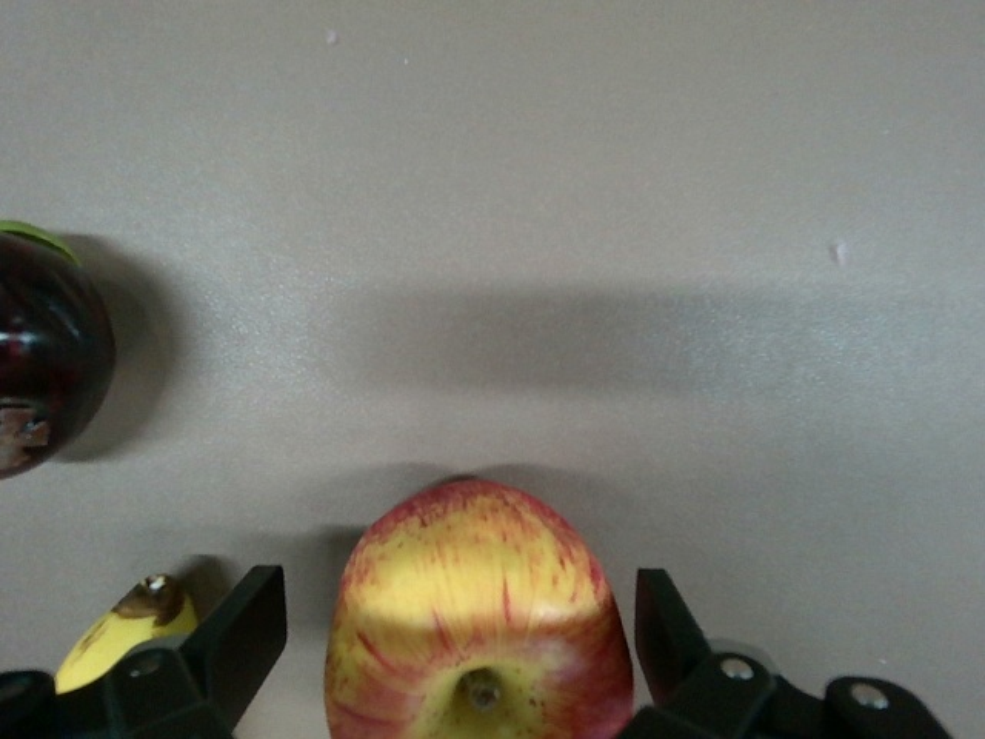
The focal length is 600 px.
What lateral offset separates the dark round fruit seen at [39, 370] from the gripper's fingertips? left: 9.0cm
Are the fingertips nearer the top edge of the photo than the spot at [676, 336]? no
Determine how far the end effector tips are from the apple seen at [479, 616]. 5.1cm
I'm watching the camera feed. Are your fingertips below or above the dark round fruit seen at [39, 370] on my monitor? below
